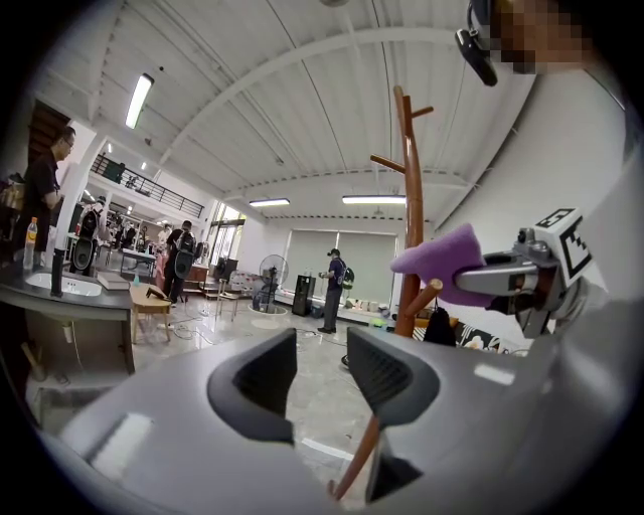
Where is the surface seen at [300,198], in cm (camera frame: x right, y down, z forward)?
(-58.8, -132.7, 338.1)

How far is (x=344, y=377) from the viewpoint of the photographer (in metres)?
1.355

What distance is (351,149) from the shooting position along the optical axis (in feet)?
6.019

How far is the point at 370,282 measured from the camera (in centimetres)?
377.3

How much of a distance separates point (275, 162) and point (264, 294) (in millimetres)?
2982

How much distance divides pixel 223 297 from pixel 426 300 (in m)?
2.958

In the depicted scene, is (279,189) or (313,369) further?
(279,189)

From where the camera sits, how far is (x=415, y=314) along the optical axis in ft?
0.668

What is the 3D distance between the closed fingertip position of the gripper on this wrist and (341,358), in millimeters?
2133

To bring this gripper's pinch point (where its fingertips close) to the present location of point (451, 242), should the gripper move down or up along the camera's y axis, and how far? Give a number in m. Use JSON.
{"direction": "up", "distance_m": 0.068}

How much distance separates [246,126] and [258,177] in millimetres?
1285

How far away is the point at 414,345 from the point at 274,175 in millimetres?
3223

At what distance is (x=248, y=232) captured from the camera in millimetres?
4891

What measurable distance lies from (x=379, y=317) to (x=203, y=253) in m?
6.287

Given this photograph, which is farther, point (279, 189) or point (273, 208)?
point (273, 208)

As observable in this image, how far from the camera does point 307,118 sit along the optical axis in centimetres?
141.9

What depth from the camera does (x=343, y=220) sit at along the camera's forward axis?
13.529 feet

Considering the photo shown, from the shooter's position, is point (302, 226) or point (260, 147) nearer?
point (260, 147)

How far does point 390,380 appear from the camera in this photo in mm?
65

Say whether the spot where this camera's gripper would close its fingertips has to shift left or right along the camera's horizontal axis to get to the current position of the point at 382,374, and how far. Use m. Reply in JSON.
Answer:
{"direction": "right", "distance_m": 0.025}

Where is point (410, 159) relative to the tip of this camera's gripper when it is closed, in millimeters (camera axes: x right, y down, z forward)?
(173, -261, 160)

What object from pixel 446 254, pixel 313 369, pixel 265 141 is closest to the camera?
pixel 446 254

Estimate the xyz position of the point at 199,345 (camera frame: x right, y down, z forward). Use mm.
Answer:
(-1414, 1014, 1266)

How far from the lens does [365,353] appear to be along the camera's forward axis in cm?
9.0

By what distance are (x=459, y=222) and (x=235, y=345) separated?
3626 millimetres

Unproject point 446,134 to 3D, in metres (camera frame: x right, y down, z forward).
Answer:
(1.401, -1.415, 1.195)

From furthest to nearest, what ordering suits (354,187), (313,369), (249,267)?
(249,267) → (354,187) → (313,369)
